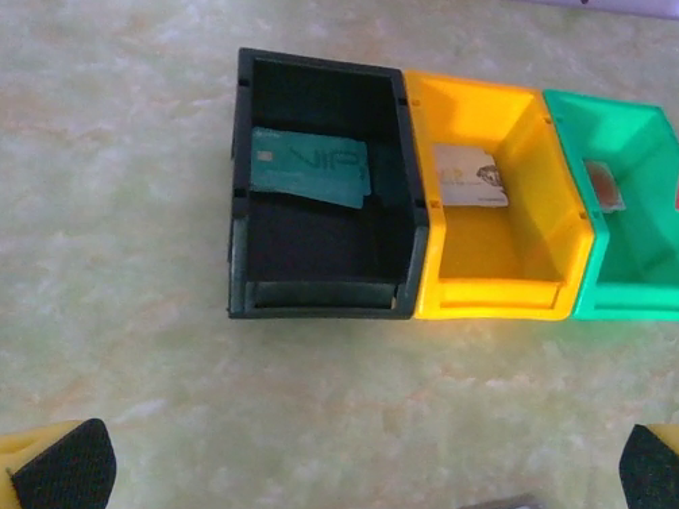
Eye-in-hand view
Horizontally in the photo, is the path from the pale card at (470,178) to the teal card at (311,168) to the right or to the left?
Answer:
Left.
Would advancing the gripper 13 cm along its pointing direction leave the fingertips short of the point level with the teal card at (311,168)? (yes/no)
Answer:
Yes.
